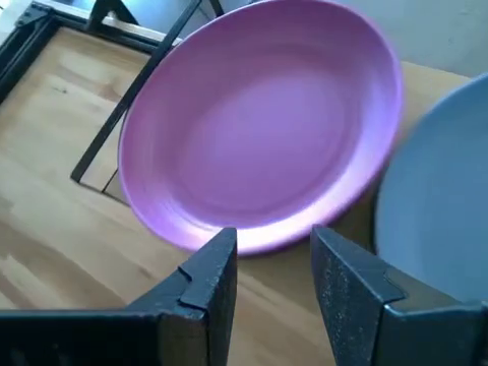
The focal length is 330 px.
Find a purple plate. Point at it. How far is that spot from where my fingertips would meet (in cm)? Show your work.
Where the fingertips would meet: at (275, 239), depth ~ 10.9 cm
Purple plate: at (262, 122), depth ~ 23.3 cm
Ahead = object depth - fingertip depth = 23.3 - 10.9 = 12.4 cm
Right of the fingertips ~ 0.3 cm
Down from the fingertips ~ -6.2 cm
Total distance = sqrt(ahead**2 + right**2 + down**2) = sqrt(12.4**2 + 0.3**2 + (-6.2)**2) = 13.9 cm
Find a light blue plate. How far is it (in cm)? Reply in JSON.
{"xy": [481, 173], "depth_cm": 19.0}
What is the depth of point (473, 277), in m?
0.176
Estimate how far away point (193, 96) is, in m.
0.262
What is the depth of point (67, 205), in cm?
47.0
